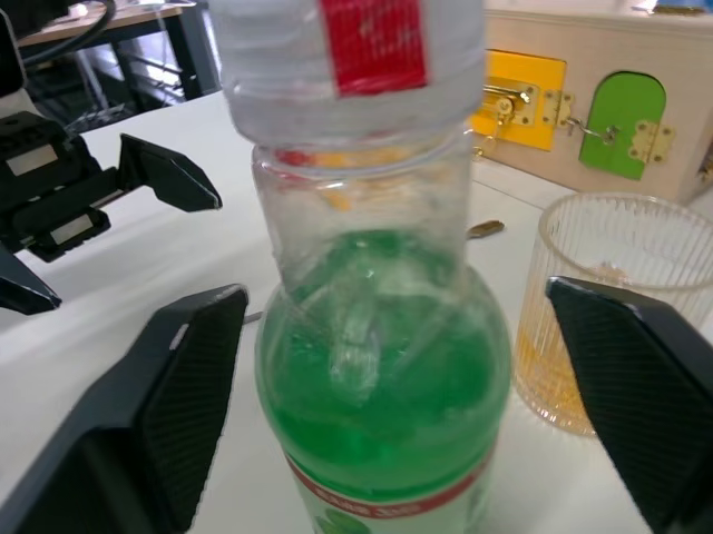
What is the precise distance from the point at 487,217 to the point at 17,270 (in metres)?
0.299

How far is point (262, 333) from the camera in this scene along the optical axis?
97 millimetres

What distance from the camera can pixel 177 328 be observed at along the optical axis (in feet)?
0.235

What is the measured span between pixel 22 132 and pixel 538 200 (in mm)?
342

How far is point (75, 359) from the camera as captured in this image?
0.262 m

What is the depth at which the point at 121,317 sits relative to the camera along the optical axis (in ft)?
0.944

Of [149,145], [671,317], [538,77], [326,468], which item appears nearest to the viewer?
[671,317]

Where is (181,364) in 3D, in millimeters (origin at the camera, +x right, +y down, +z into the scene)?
(-27, 16, 67)

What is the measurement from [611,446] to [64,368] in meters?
0.284

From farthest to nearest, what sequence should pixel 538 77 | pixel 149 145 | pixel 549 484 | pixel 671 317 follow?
pixel 538 77, pixel 149 145, pixel 549 484, pixel 671 317

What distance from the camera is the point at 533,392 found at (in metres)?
0.211

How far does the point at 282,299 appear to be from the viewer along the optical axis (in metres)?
0.094

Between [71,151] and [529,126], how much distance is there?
33.1cm

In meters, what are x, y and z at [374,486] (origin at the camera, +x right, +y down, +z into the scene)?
(0.004, 0.048, 0.093)

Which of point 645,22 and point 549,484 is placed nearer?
point 549,484

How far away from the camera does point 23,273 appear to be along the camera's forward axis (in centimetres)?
16.4

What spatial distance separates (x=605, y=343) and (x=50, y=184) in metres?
0.243

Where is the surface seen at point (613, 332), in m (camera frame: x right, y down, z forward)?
(0.047, 0.013, 0.078)

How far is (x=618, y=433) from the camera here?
7.8 centimetres

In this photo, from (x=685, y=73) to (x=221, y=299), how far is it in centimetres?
32.3

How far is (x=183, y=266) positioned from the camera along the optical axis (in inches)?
12.97

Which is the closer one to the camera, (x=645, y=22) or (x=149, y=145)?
(x=149, y=145)
